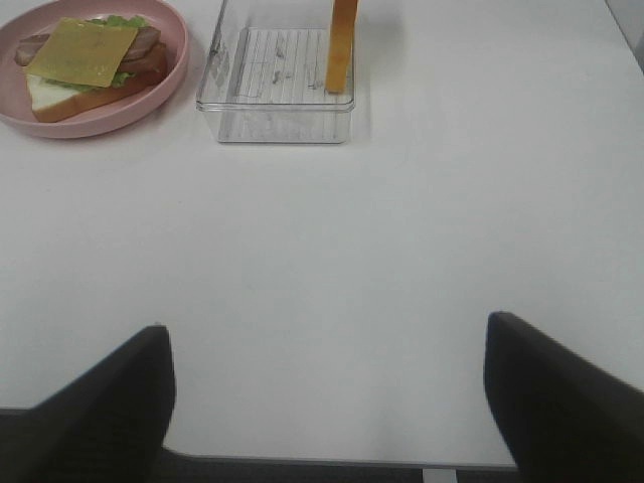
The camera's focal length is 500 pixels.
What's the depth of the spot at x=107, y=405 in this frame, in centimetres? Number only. 8.7
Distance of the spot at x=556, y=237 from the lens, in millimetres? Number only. 384
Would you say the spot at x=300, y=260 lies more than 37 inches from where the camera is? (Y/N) N
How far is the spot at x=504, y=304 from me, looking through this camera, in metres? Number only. 0.354
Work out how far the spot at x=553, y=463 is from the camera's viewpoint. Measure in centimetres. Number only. 9.1
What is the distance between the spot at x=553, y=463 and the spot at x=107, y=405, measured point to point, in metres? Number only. 0.079
